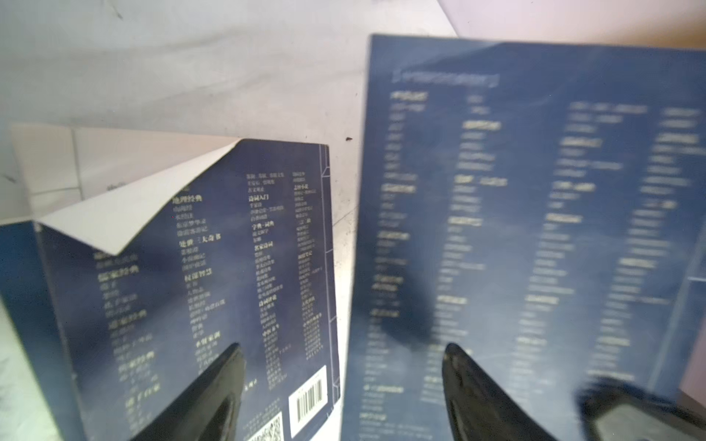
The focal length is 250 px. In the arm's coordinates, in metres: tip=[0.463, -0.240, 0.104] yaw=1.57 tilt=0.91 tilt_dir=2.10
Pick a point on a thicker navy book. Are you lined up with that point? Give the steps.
Thicker navy book: at (530, 248)
Spot straight below the gripper: (258, 311)
Error right in the image ~ 0.041 m
Error up in the image ~ 0.040 m
Image right, in the arm's axes = (cos(yaw), sin(yaw)) = (cos(1.57), sin(1.57)) = (0.001, 1.000)
Image up, in the arm's axes = (-sin(yaw), cos(yaw)) = (-1.000, 0.001)
Move = error right * image right + error up * image up = 0.041 * (0.001, 1.000) + 0.040 * (-1.000, 0.001) = (-0.040, 0.041) m
Goal = tip + move = (0.463, -0.240) + (-0.040, 0.041) = (0.423, -0.199) m
Distance to move = sqrt((-0.040)**2 + 0.041**2) = 0.057 m
Lined up (within 0.02 m)? 0.057 >= 0.02, so no
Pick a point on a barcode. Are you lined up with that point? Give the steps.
Barcode: at (312, 397)
Spot straight below the gripper: (258, 311)
Error right in the image ~ 0.042 m
Error up in the image ~ -0.072 m
Image right, in the arm's axes = (cos(yaw), sin(yaw)) = (cos(1.57), sin(1.57)) = (0.001, 1.000)
Image up, in the arm's axes = (-sin(yaw), cos(yaw)) = (-1.000, 0.001)
Move = error right * image right + error up * image up = 0.042 * (0.001, 1.000) + (-0.072) * (-1.000, 0.001) = (0.072, 0.042) m
Goal = tip + move = (0.463, -0.240) + (0.072, 0.042) = (0.535, -0.198) m
Distance to move = sqrt(0.072**2 + 0.042**2) = 0.083 m
Lined up (within 0.02 m)? 0.083 >= 0.02, so no
